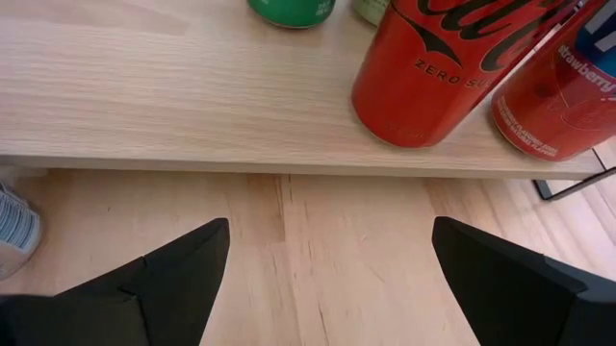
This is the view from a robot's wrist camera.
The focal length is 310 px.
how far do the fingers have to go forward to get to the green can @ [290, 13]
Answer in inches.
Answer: ~5.3 in.
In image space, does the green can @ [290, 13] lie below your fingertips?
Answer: No.
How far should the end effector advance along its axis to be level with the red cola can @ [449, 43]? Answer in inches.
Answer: ~1.5 in.
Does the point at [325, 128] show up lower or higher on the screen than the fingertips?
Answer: Higher.
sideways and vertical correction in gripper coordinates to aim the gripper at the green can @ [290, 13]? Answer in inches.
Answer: 0.8 in to the left and 3.3 in up.
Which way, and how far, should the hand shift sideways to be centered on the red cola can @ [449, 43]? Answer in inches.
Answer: 1.8 in to the right.
